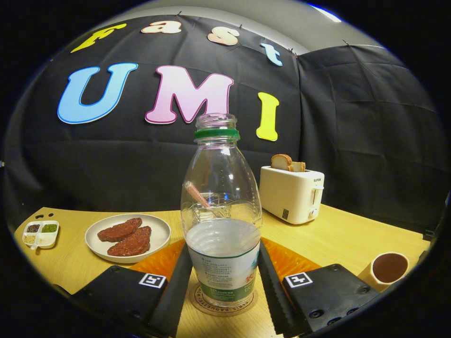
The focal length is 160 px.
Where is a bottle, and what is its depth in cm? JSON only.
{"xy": [220, 195], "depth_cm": 9.6}
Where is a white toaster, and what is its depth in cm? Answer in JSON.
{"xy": [290, 189], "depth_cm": 39.4}
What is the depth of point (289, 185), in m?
0.395
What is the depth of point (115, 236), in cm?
23.5
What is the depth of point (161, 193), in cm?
47.6
